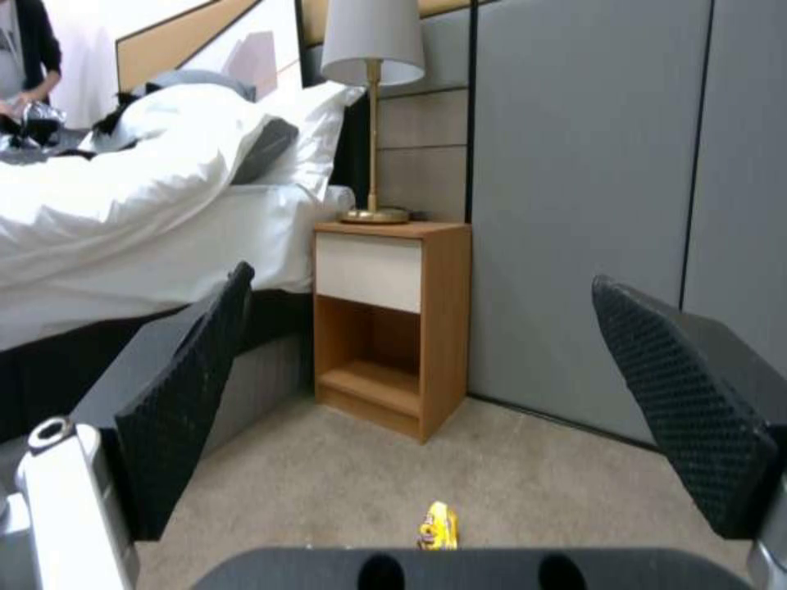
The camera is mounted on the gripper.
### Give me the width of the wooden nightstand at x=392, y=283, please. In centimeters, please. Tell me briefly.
Side to side, the width of the wooden nightstand at x=392, y=283 is about 46.4 centimeters.

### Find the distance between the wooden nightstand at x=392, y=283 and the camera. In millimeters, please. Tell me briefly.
From where the picture was taken, the wooden nightstand at x=392, y=283 is about 1029 millimeters away.

